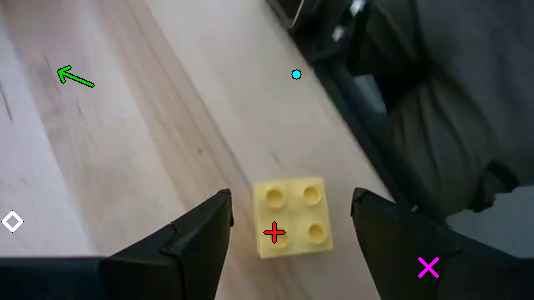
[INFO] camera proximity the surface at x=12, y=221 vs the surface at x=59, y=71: the surface at x=12, y=221
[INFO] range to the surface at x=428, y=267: 63 mm
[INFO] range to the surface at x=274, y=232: 118 mm
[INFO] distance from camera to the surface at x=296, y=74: 165 mm
